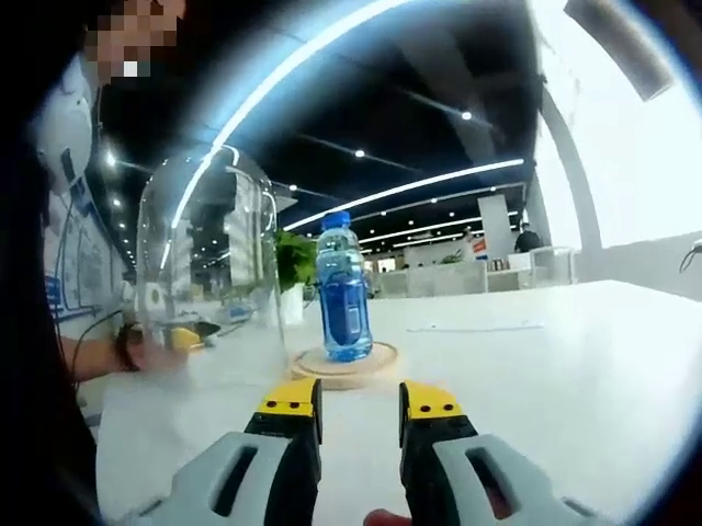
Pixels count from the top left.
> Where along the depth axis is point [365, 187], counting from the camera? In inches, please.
approximately 163.6 in
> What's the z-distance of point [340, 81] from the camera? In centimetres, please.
approximately 182.0 cm
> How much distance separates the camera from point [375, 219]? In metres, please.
approximately 5.372 m
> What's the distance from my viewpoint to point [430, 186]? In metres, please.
approximately 4.258 m
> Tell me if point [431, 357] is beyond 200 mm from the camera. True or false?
true
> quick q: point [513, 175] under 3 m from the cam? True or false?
false
